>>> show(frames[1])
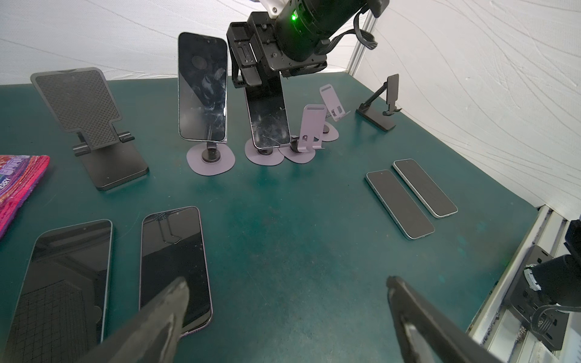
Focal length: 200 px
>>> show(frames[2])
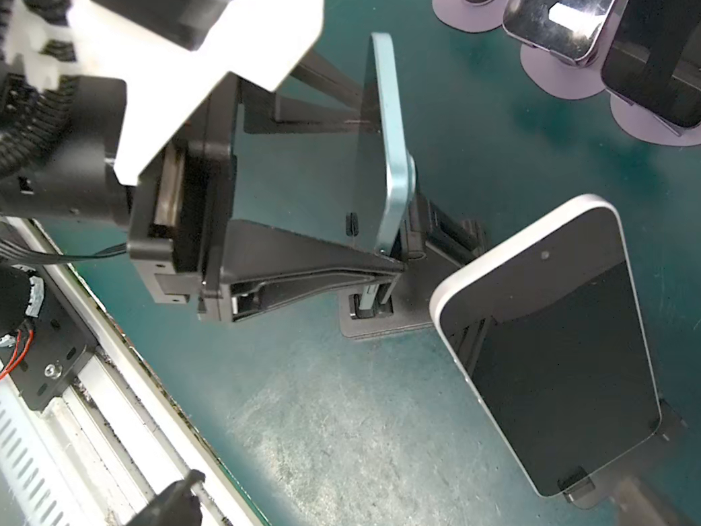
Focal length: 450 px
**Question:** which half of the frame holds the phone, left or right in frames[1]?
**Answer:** left

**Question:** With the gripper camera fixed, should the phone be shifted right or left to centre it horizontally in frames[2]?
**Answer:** left

